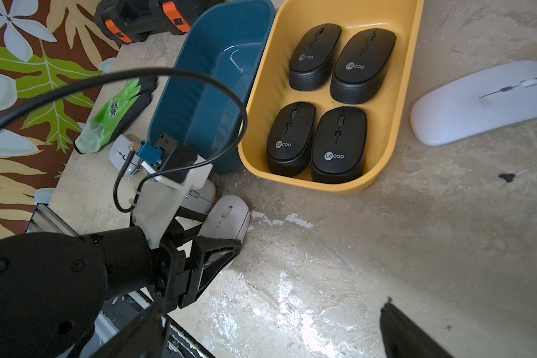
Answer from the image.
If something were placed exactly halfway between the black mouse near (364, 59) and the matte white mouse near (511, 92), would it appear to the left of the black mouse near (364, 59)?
no
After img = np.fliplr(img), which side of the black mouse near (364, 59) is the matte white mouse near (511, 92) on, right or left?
left
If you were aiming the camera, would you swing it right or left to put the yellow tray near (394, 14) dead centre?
right
